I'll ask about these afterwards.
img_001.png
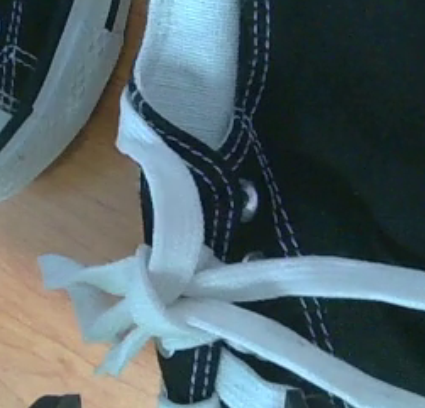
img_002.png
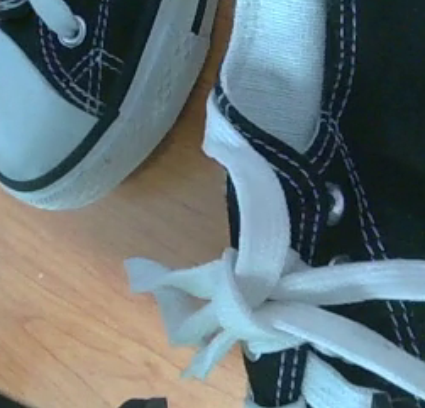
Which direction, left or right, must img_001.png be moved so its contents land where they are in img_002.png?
Right
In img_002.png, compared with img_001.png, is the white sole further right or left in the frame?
Right
